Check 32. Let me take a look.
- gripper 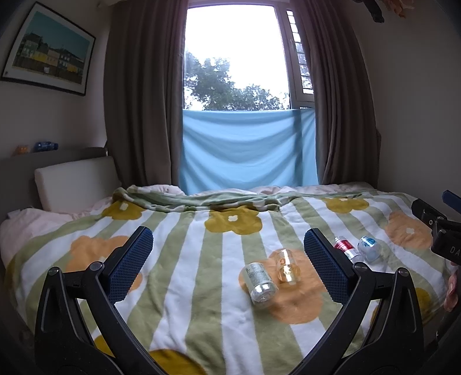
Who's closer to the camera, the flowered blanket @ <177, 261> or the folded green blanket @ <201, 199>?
flowered blanket
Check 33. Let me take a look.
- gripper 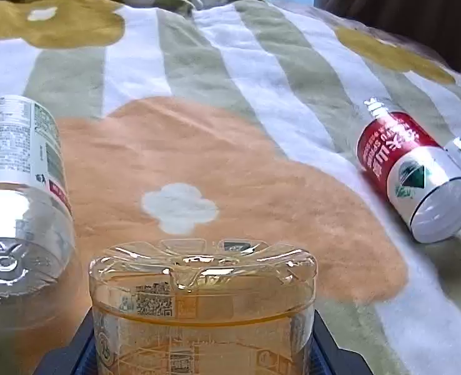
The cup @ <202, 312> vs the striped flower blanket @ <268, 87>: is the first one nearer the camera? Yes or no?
yes
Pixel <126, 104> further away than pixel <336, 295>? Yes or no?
yes
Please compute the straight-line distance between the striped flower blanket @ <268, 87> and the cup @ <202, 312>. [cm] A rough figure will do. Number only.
36
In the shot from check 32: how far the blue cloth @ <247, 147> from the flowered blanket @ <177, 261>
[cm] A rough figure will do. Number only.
100
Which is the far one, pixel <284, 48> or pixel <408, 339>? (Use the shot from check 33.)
pixel <284, 48>
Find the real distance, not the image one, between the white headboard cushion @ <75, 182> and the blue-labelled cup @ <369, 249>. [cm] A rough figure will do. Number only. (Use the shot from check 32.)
129
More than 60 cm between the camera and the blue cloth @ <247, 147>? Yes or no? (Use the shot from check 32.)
yes
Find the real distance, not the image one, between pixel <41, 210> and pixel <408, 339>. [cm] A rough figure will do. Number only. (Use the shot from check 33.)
19
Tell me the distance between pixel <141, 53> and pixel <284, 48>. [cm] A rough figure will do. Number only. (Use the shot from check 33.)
19
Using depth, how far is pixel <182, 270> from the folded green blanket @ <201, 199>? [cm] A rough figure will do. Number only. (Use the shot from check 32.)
50
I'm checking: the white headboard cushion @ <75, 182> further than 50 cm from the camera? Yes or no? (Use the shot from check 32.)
yes
